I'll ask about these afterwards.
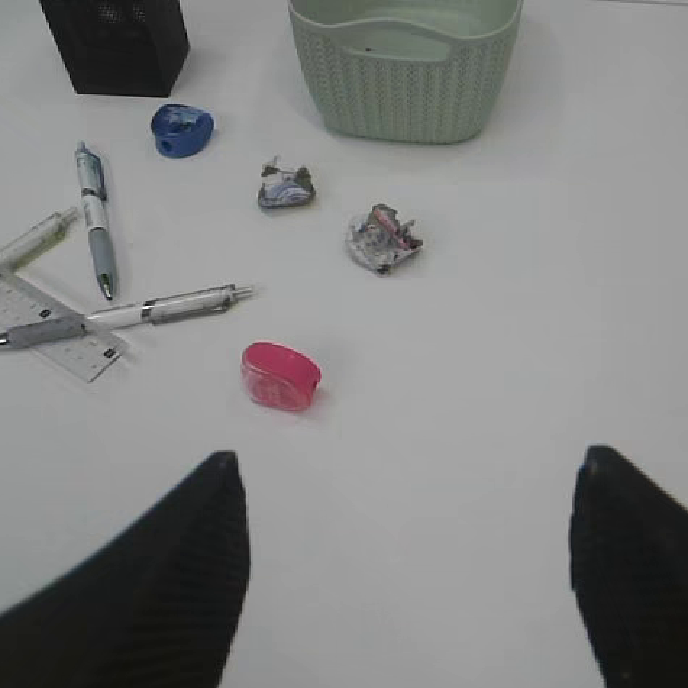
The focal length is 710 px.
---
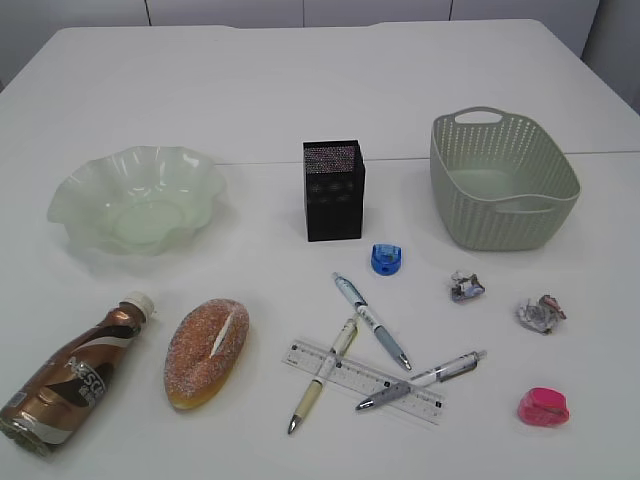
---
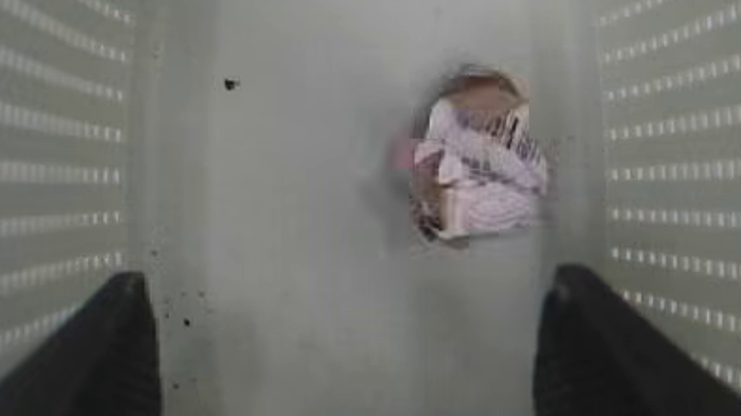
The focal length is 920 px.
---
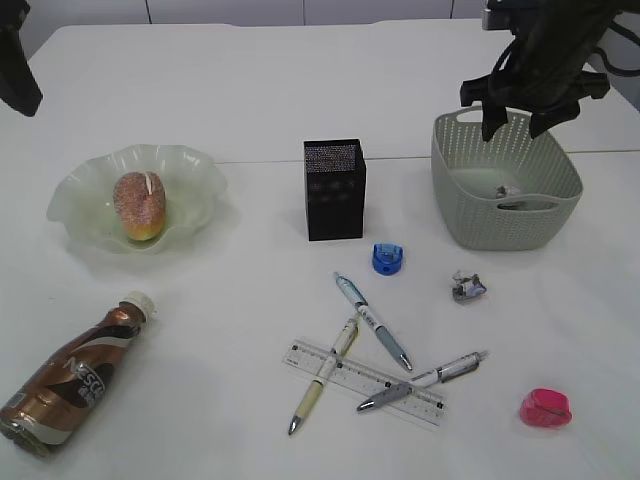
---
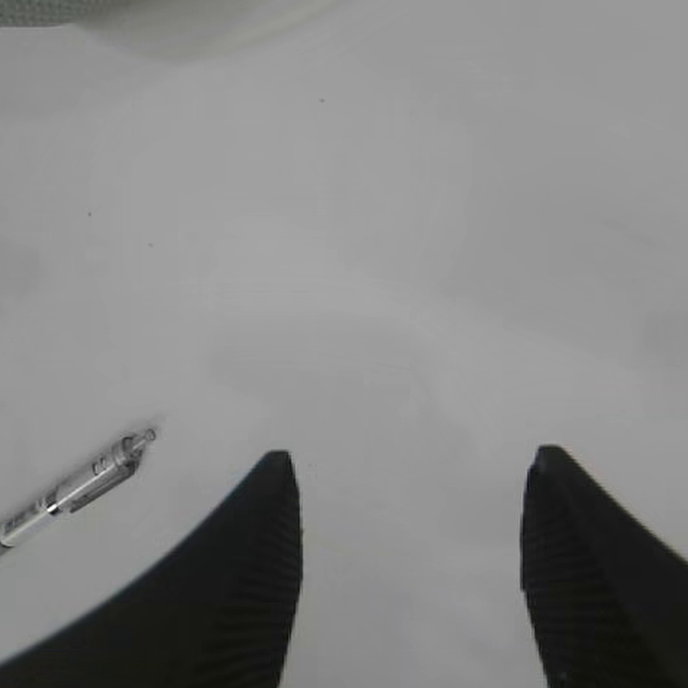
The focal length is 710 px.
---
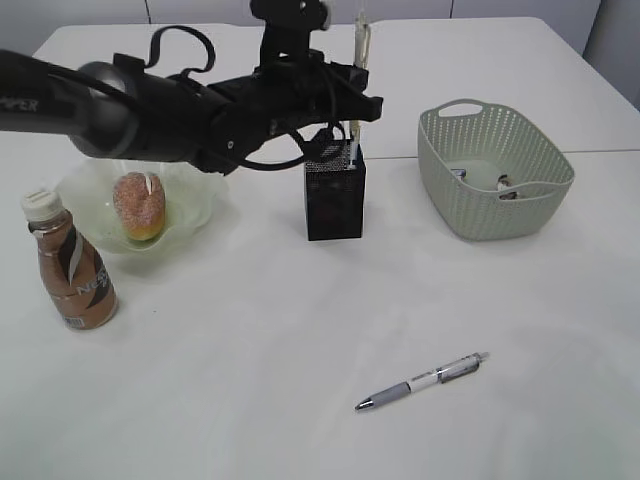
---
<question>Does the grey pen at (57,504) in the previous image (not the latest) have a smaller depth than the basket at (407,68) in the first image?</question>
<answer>Yes.</answer>
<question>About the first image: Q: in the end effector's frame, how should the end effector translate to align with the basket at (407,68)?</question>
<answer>0.8 centimetres to the right / 3.0 centimetres up.</answer>
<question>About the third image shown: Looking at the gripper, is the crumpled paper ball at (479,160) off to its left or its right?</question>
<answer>Right.</answer>
